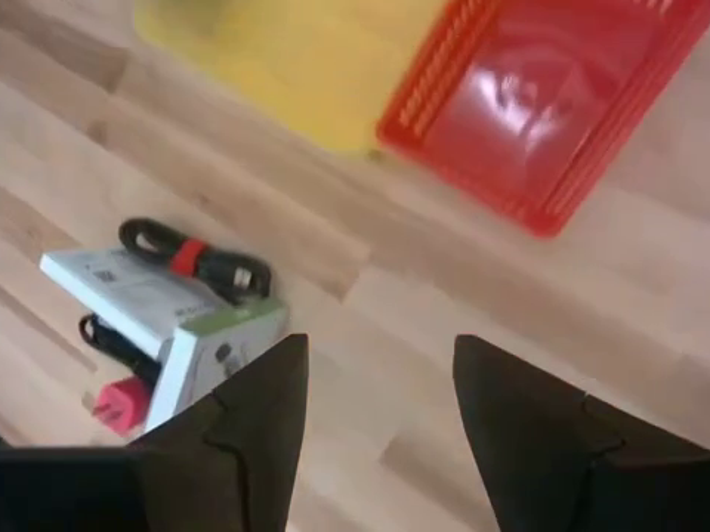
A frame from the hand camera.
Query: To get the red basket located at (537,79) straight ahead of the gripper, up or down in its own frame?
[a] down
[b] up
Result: [b] up
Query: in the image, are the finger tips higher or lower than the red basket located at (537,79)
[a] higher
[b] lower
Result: [b] lower
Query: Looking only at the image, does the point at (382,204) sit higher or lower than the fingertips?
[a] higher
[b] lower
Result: [a] higher
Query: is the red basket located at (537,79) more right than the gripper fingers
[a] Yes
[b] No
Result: [a] Yes
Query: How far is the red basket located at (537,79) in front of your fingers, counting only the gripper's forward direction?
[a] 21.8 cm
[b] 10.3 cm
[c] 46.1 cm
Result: [a] 21.8 cm
